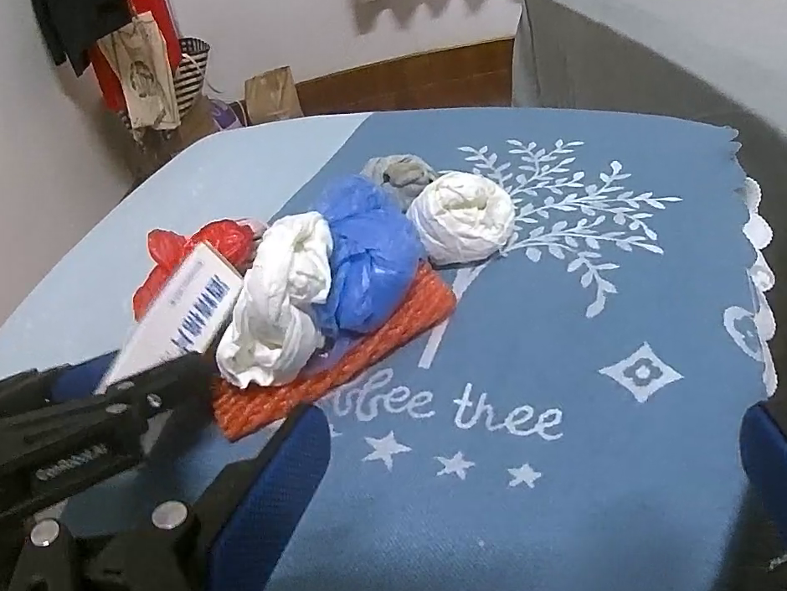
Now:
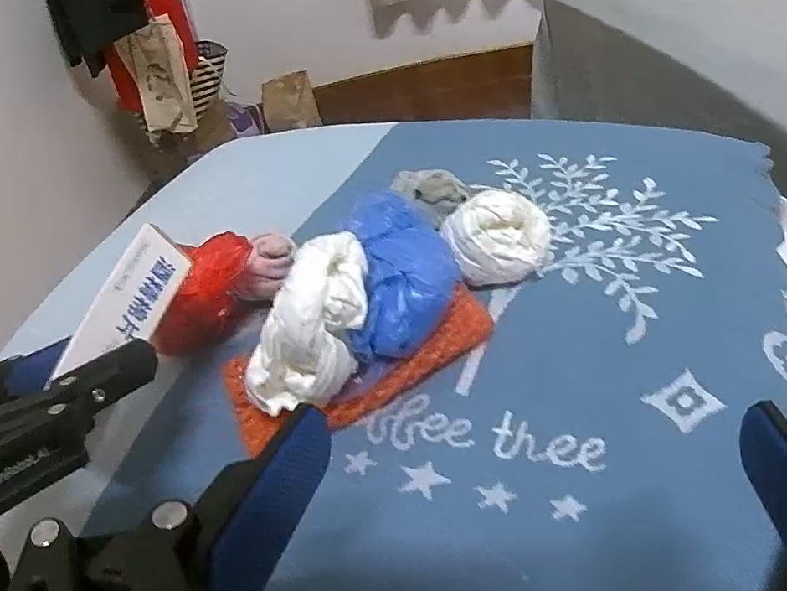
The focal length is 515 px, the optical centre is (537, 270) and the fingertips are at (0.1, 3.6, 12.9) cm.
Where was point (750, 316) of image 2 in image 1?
[711, 291]
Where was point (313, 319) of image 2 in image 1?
[278, 293]
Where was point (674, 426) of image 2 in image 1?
[631, 396]
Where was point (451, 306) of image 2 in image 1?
[414, 283]
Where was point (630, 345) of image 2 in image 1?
[589, 319]
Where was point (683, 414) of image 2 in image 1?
[640, 385]
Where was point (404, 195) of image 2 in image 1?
[373, 179]
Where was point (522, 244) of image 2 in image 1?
[485, 223]
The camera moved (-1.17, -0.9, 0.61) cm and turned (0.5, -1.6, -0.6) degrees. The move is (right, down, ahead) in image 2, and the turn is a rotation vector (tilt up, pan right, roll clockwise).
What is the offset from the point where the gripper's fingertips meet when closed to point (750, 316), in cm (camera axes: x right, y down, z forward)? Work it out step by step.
Same point in image 1: (711, 291)
Lens distortion: too large to triangulate
Estimated depth ≈ 23.9 cm
Right of the camera ≈ 10.5 cm
Down from the camera ≈ 2.3 cm
From the fingertips = (right, down, depth) - fingertips = (10.5, 2.3, 23.9) - (0.1, 3.6, 12.9) = (10.4, -1.3, 11.0) cm
Would closing now pinch that exact spot? no
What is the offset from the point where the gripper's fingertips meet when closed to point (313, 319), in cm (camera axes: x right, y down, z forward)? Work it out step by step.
Same point in image 1: (278, 293)
Lens distortion: too large to triangulate
Estimated depth ≈ 17.4 cm
Right of the camera ≈ -8.2 cm
Down from the camera ≈ 1.8 cm
From the fingertips = (right, down, depth) - fingertips = (-8.2, 1.8, 17.4) - (0.1, 3.6, 12.9) = (-8.3, -1.8, 4.5) cm
Would closing now pinch that exact spot? no
